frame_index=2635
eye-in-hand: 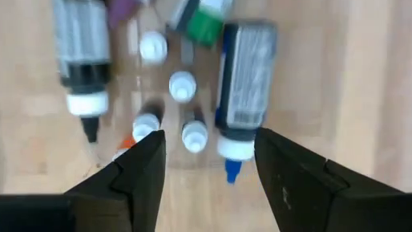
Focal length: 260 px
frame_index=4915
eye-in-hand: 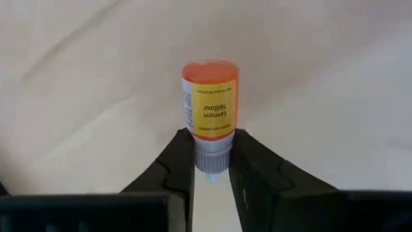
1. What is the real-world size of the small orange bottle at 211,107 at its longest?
Roughly 4.0cm
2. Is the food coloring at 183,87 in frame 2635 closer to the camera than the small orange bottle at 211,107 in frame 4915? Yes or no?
No
